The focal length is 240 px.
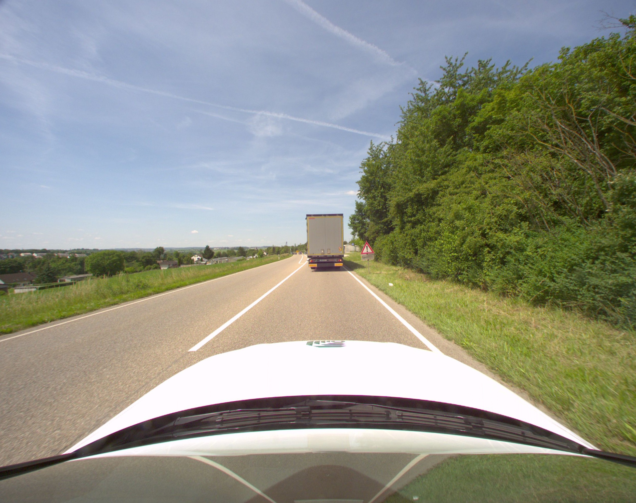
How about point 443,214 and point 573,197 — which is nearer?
point 573,197

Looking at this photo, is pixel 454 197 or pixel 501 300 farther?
pixel 454 197

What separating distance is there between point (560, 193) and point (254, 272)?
16911 mm

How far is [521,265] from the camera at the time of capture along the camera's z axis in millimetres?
6164

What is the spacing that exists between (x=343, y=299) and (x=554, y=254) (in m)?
5.15

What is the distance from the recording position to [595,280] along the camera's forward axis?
4276mm

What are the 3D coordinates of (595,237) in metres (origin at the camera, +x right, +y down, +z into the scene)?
(5.21, -0.23, 4.54)

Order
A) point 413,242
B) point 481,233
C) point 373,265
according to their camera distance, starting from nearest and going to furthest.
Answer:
point 481,233 → point 413,242 → point 373,265

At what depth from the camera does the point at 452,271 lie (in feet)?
29.6

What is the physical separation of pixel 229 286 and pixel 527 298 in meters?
10.8

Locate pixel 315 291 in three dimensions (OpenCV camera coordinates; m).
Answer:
(-0.25, 1.48, 8.56)

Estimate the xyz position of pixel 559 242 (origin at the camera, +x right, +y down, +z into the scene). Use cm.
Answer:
(536, -18, 538)

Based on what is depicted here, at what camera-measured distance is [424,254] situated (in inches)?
514

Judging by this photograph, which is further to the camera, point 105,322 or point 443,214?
point 443,214

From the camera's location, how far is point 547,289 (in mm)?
5366

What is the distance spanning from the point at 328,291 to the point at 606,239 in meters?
6.72

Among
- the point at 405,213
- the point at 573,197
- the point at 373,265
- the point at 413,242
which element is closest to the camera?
the point at 573,197

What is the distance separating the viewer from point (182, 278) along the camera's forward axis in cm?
1579

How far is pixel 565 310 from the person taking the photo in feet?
16.1

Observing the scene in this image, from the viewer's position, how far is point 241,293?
884cm

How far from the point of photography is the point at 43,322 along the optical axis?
19.7 ft

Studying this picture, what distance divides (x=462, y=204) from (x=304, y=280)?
7568mm

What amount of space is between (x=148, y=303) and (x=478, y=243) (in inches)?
438
